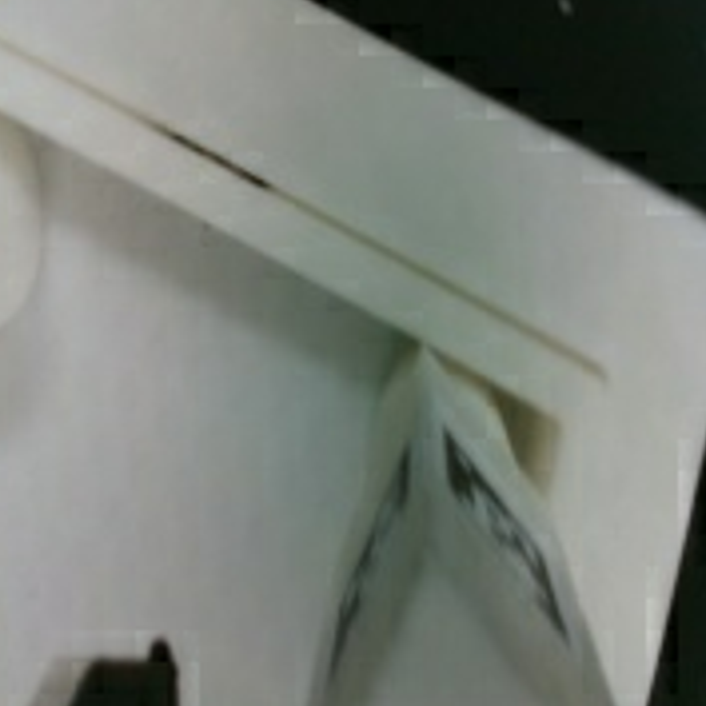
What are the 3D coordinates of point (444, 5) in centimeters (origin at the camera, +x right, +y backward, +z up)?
(2.1, -14.3, 4.4)

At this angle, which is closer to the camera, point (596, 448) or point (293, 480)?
point (596, 448)

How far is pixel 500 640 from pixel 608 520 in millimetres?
67

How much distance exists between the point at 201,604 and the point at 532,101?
0.347ft

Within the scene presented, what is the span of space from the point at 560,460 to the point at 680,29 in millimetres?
64

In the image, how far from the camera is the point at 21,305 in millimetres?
154

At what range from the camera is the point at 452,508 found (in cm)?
7.9

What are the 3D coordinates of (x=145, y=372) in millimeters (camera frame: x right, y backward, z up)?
(-50, -156, -3)

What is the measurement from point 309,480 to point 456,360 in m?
0.047

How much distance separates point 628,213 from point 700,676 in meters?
0.078

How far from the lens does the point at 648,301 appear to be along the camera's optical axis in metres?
0.117

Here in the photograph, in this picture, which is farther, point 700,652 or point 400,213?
point 700,652

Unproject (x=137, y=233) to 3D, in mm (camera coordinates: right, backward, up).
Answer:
(-50, -153, 16)

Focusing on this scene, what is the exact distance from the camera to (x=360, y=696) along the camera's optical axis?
2.65 inches

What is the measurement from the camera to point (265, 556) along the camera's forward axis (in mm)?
158

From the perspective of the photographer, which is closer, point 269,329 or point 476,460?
point 476,460

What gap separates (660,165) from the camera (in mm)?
141

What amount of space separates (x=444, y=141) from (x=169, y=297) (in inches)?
2.82

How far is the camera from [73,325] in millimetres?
156

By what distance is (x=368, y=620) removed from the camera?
0.255 feet

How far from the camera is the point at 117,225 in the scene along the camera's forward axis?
153 millimetres
